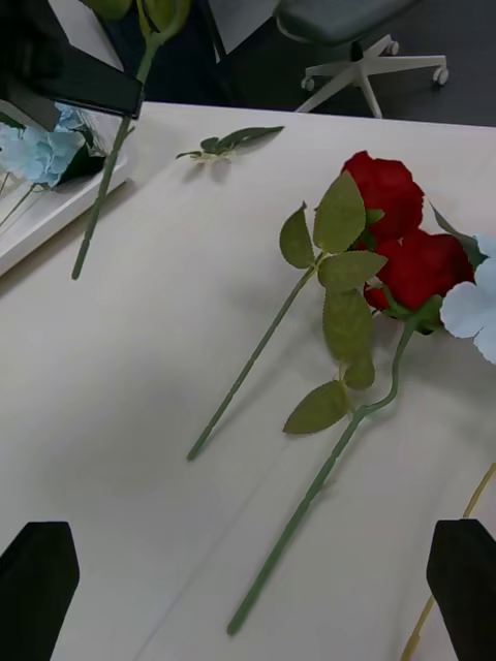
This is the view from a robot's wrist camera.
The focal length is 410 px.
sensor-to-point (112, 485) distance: 34.4 cm
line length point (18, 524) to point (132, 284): 27.1 cm
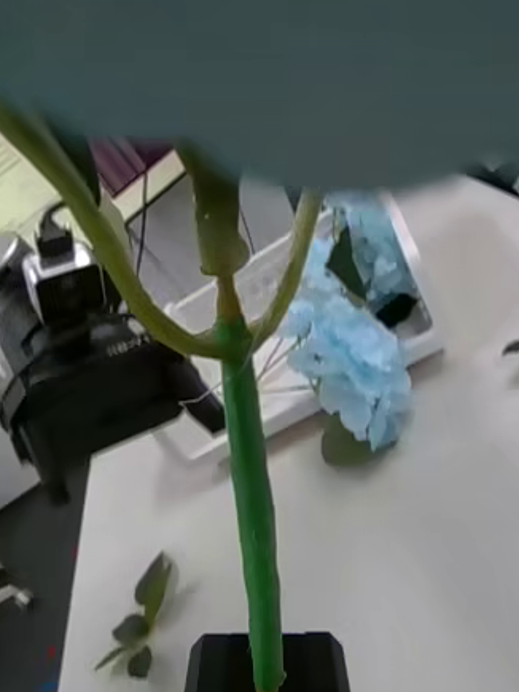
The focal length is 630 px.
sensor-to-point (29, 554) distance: 239.9 cm
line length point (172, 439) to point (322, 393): 21.6 cm
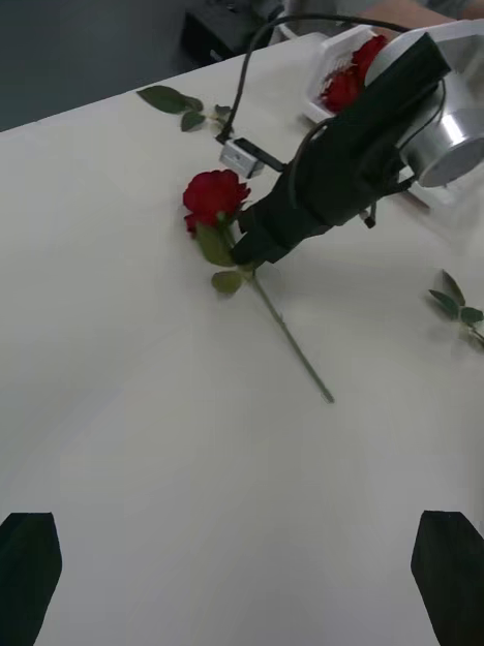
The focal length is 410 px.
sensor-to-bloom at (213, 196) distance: 47.8 cm
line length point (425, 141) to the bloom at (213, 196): 23.4 cm
